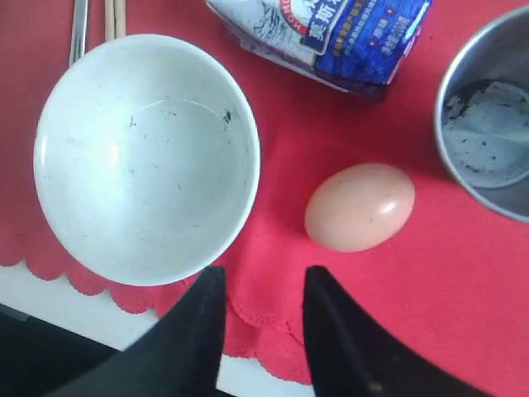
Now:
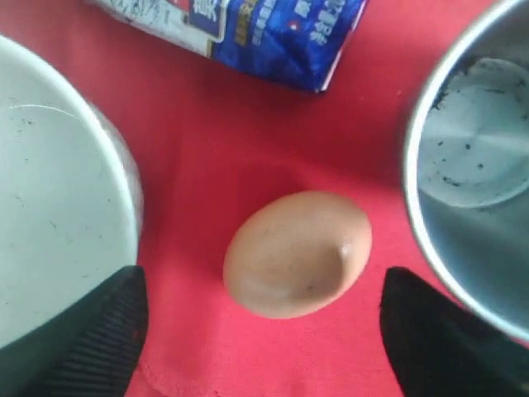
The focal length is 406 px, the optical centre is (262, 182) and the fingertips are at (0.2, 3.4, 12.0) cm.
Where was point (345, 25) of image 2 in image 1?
[403, 44]
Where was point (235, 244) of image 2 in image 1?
[314, 197]
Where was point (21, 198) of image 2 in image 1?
[158, 167]
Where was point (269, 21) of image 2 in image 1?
[356, 40]
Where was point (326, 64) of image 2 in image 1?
[390, 68]
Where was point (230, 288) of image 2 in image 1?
[308, 229]
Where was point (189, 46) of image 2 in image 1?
[300, 59]
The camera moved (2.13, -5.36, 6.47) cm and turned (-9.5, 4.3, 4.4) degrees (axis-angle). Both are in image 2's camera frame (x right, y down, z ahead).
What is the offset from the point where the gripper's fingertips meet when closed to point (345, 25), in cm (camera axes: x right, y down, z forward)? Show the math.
In image 1: (403, 44)
Lens distortion: small
Corrected for the turn = (403, 44) rotated by (9.5, -4.3, -4.4) degrees = (365, -42)
Parallax in y = -42 − 25 = -67 px
Pixels from centre = -42 − 182 = -224 px
Depth = (focal length × move down − pixels from centre × move ahead) / parallax = (406 × (-5.36) − (-224) × 6.47) / (-67) = (-2176.16 − (-1449.28)) / (-67) = -726.88 / (-67) = 10.8 cm
Right of the camera = (x − centre x) × depth / focal length = (345 − 262) × 10.8 / 406 = 2.2 cm
Down from the camera = (y − centre y) × depth / focal length = (25 − 182) × 10.8 / 406 = -4.2 cm
From the fingertips = (right, down, depth) − fingertips = (2.2, -4.2, 10.8) − (0.2, 3.4, 12.0) = (2.0, -7.6, -1.2) cm
Is that point where the fingertips would close? no
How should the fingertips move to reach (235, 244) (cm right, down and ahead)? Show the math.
In image 1: (314, 197)
Lens distortion: small
Corrected for the turn = (314, 197) rotated by (9.5, -4.3, -4.4) degrees = (282, 127)
Parallax in y = 127 − 244 = -117 px
Pixels from centre = 127 − 182 = -55 px
Depth = (focal length × move down − pixels from centre × move ahead) / parallax = (406 × (-5.36) − (-55) × 6.47) / (-117) = (-2176.16 − (-355.85)) / (-117) = -1820.31 / (-117) = 15.6 cm
Right of the camera = (x − centre x) × depth / focal length = (235 − 262) × 15.6 / 406 = -1.0 cm
Down from the camera = (y − centre y) × depth / focal length = (244 − 182) × 15.6 / 406 = 2.4 cm
From the fingertips = (right, down, depth) − fingertips = (-1.0, 2.4, 15.6) − (0.2, 3.4, 12.0) = (-1.2, -1.0, 3.6) cm
Is that point where the fingertips would close? no
